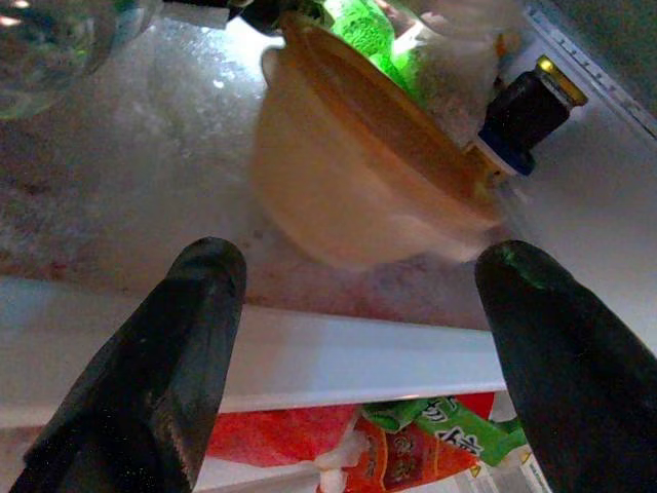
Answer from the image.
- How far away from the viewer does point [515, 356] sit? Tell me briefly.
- Roughly 0.082 m.
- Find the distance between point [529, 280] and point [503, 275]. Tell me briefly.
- That's roughly 0.009 m.
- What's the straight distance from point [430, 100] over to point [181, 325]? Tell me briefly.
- Just about 0.330 m.
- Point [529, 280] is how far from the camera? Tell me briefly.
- Depth: 0.081 m.
